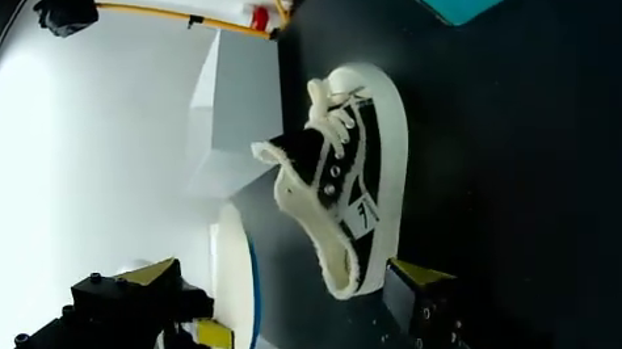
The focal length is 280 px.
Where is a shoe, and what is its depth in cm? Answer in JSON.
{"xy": [340, 183], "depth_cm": 24.7}
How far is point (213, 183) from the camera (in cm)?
65.1
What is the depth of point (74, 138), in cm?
137.5
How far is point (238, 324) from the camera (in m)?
0.216
